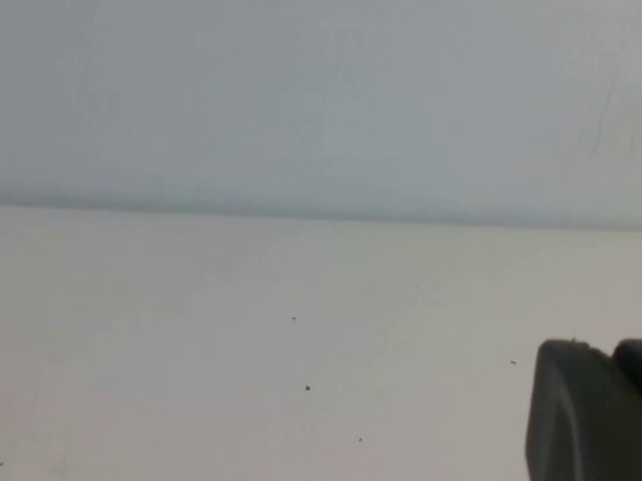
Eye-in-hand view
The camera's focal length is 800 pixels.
closer: pixel (72, 32) or pixel (484, 379) = Pixel (484, 379)
closer one (pixel (168, 85), pixel (153, 359)) = Pixel (153, 359)
pixel (375, 29) camera range = 77.0 centimeters
pixel (194, 469) depth estimate = 47.0 centimeters
true distance pixel (168, 85) to pixel (484, 379) = 43.7 centimeters
camera-to-pixel (554, 330) distance = 65.3 centimeters
pixel (153, 359) distance from pixel (194, 469) = 13.7 centimeters
